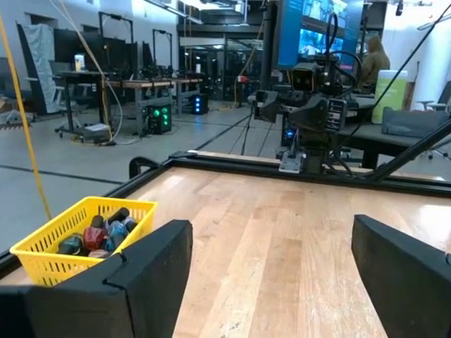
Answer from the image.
Laterally, the yellow tray at 49,267 lies away from the gripper tips by 217 mm to the left.
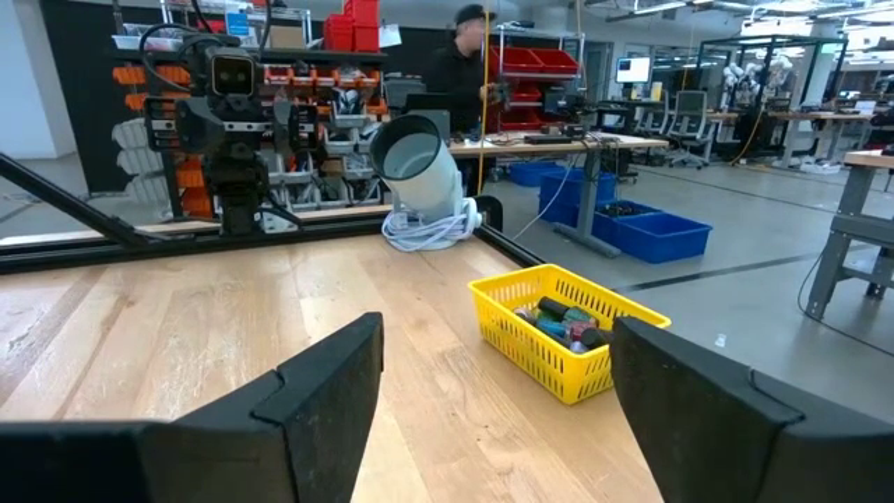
Laterally, the yellow tray at 573,375 lies away from the gripper tips by 83 mm to the right.
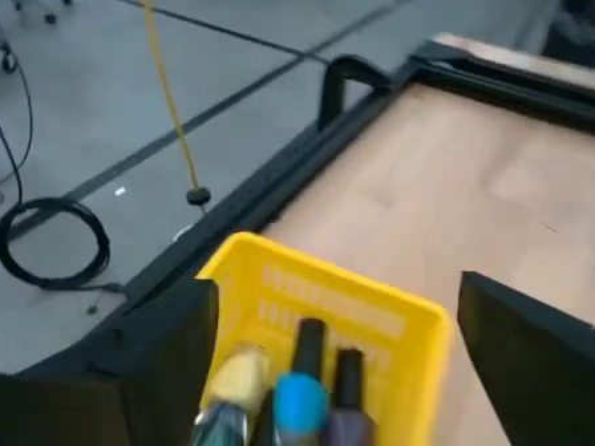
Laterally, the dark cap at 307,364 lies away from the gripper tips by 6 mm to the left.
